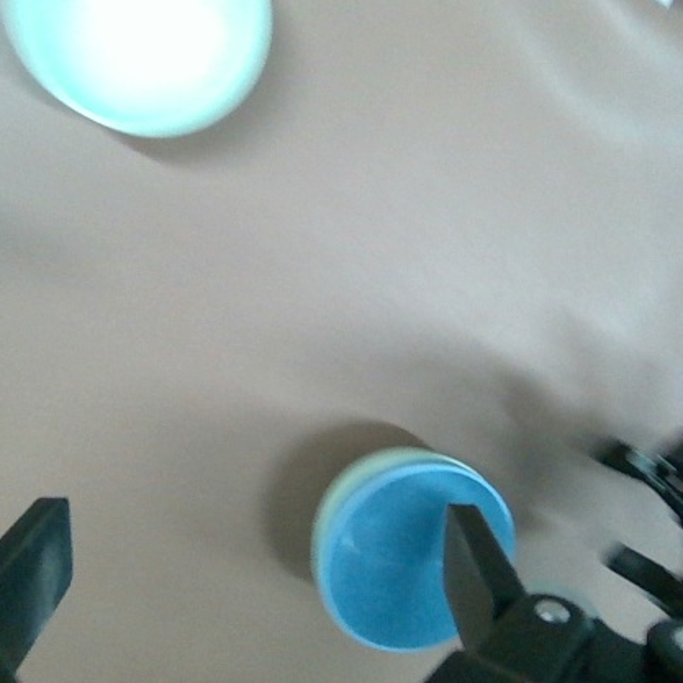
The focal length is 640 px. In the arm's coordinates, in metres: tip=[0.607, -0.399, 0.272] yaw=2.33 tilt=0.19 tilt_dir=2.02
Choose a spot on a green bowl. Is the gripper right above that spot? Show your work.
Green bowl: at (330, 516)
Spot straight below the gripper: (210, 333)
Offset right in the picture ≈ 0.067 m
Offset up in the picture ≈ -0.111 m
Picture right, in the arm's axes = (cos(yaw), sin(yaw)) = (cos(2.33), sin(2.33)) = (-0.688, 0.725)
Picture up, in the arm's axes = (-sin(yaw), cos(yaw)) = (-0.725, -0.688)
Move = offset right × picture right + offset up × picture up = 0.067 × (-0.688, 0.725) + (-0.111) × (-0.725, -0.688) = (0.034, 0.125) m
Goal = tip + move = (0.607, -0.399) + (0.034, 0.125) = (0.641, -0.274) m
Length of the move = √(0.034² + 0.125²) = 0.130 m
Lined up (within 0.02 m)? 0.130 ≥ 0.02, so no
